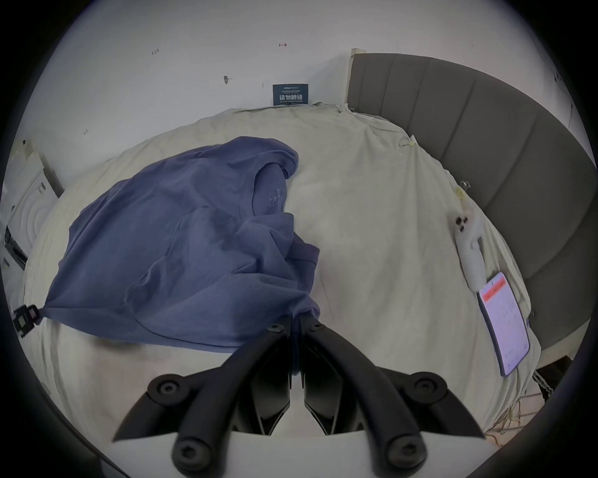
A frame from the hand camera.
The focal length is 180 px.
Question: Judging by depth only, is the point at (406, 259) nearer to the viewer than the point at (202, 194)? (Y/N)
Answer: Y

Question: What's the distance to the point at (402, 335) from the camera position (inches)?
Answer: ~5.7 in

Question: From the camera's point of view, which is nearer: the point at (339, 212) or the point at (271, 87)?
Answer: The point at (339, 212)

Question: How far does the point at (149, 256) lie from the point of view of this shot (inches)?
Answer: ~7.0 in

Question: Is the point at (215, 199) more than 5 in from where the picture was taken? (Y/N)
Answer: Y

